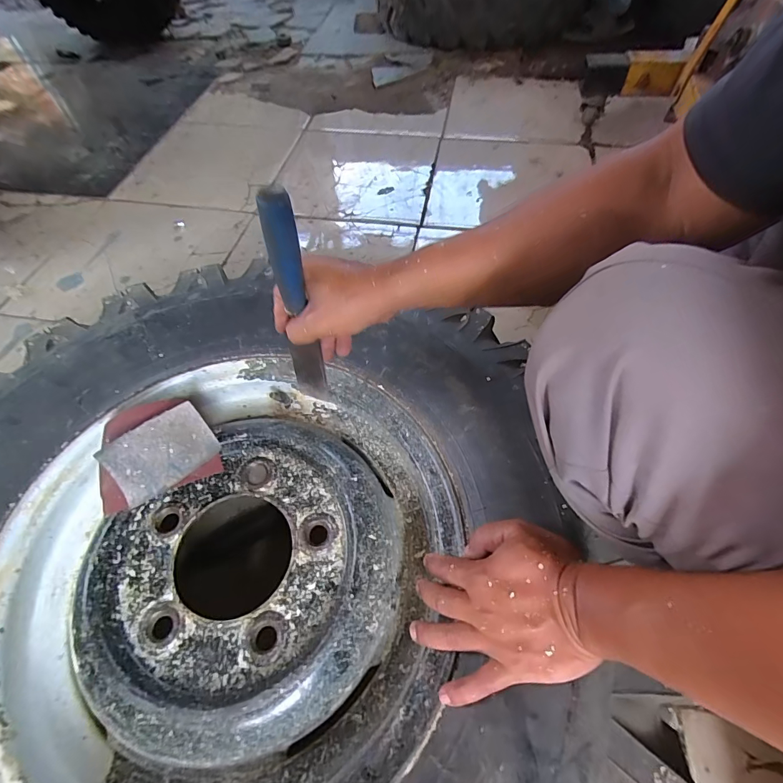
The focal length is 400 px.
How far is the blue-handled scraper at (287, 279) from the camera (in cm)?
37.6
